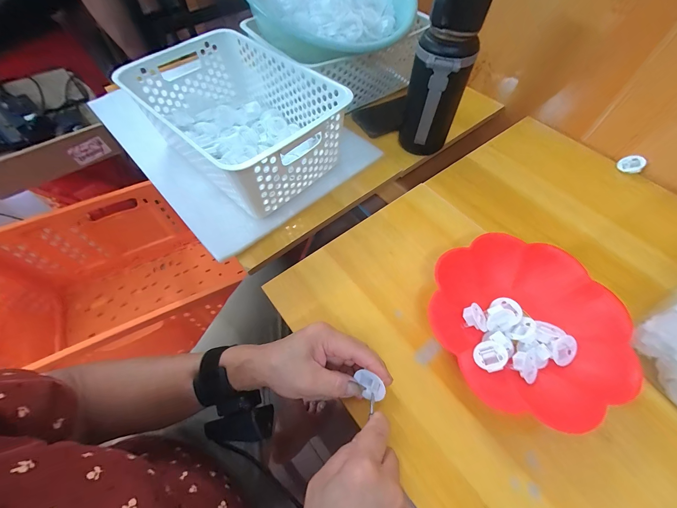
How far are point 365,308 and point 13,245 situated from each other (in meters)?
0.87

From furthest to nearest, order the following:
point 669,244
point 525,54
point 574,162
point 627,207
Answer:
point 525,54
point 574,162
point 627,207
point 669,244

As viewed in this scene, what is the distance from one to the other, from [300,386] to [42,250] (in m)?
0.85

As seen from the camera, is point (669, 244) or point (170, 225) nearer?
point (669, 244)

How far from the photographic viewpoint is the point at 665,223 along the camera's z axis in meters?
0.41

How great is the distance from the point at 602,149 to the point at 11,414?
31.41 inches

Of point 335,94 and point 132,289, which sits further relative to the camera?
point 132,289

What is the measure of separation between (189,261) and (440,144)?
2.667ft

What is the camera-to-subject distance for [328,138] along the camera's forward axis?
39.6cm

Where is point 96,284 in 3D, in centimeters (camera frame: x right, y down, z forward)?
(-70.9, 8.9, 84.5)

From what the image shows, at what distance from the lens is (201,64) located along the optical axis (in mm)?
484

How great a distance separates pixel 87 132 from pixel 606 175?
1.02 m

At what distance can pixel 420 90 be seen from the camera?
416mm

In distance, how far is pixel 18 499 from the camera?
6.33 inches

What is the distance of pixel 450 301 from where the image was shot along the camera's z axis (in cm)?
33.8

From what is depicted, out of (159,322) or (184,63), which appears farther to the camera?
(159,322)

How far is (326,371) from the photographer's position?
271 mm

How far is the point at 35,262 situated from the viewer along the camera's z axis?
0.73 meters

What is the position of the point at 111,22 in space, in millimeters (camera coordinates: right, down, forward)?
(-495, -505, 629)

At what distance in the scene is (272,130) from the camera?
0.49 m

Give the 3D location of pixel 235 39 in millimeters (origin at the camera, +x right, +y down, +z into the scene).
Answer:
(-169, -354, 475)

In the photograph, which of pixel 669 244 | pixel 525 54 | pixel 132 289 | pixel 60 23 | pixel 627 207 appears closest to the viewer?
pixel 669 244

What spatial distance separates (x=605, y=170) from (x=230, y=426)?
664 millimetres
